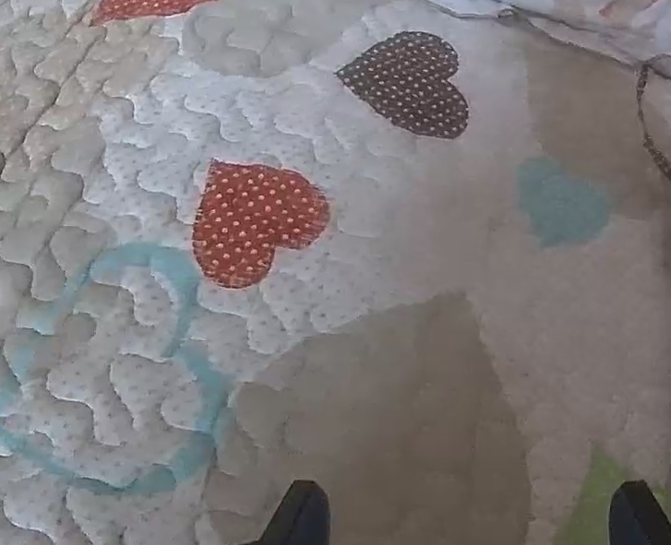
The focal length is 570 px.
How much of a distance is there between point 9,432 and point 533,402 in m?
0.20

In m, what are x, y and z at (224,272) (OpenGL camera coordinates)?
(-0.043, 0.001, -0.219)

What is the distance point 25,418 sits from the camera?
174 millimetres

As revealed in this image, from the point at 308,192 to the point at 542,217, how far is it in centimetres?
11.0

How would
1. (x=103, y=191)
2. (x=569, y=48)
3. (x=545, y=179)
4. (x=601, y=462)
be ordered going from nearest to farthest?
(x=601, y=462) → (x=103, y=191) → (x=545, y=179) → (x=569, y=48)

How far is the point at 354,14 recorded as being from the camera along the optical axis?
1.011 feet

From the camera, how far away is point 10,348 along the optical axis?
0.610ft

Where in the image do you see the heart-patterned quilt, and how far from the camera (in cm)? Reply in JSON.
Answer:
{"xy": [109, 242], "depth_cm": 21.7}

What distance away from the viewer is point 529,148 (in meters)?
0.28

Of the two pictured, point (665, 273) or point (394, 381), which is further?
point (665, 273)

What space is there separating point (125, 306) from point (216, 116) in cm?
10.2

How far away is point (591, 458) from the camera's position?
0.19m

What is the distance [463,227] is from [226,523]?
0.16 meters

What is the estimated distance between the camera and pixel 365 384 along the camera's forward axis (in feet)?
0.66

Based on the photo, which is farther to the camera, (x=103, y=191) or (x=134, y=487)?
(x=103, y=191)

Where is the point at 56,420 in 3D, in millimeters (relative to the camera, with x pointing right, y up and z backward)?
(-100, -47, -176)

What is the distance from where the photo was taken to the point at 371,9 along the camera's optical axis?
0.31 metres

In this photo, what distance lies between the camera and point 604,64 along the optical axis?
332mm
